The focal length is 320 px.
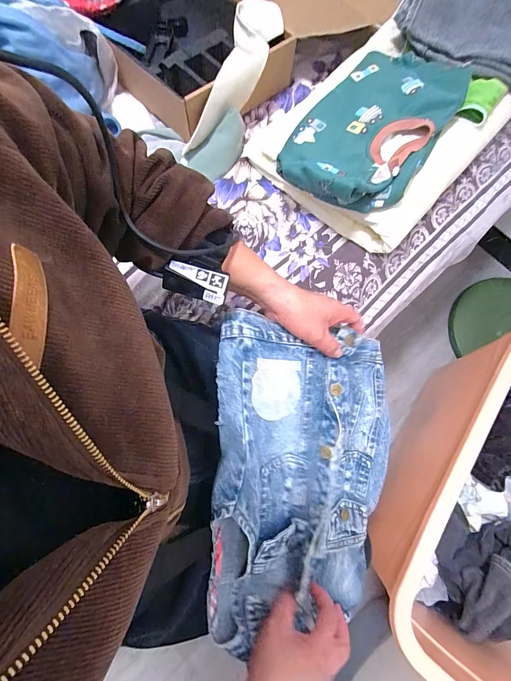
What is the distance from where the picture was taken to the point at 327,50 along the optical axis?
683mm

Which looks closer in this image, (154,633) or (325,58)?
(154,633)

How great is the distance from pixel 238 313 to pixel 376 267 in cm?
29.3

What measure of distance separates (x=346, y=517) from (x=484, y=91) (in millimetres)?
712

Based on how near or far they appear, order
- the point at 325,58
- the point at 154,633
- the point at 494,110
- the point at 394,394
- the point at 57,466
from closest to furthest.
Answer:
1. the point at 57,466
2. the point at 154,633
3. the point at 494,110
4. the point at 325,58
5. the point at 394,394

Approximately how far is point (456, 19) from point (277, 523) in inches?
33.63

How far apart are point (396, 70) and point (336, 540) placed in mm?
734

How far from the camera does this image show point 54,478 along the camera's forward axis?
0.539ft

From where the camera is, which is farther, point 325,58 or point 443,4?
point 325,58

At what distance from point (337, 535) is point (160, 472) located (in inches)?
12.91

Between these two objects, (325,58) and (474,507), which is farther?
(474,507)

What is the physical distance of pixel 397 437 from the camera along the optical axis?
0.988 metres

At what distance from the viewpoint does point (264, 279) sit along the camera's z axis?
369 millimetres

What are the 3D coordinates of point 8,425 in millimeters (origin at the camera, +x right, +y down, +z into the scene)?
(-106, 36, 139)

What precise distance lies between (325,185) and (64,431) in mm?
456

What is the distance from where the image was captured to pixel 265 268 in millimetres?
367

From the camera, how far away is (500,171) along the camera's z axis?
598 mm

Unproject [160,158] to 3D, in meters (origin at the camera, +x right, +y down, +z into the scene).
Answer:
(-0.093, -0.177, 0.316)

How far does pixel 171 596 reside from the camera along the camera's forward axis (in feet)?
1.158

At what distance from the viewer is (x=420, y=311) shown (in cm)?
104.9

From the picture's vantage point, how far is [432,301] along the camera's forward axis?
3.467 feet

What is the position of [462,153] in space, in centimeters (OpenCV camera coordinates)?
(34.4, -31.2, 54.1)

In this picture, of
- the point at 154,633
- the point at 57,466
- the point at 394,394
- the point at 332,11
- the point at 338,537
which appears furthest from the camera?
the point at 394,394
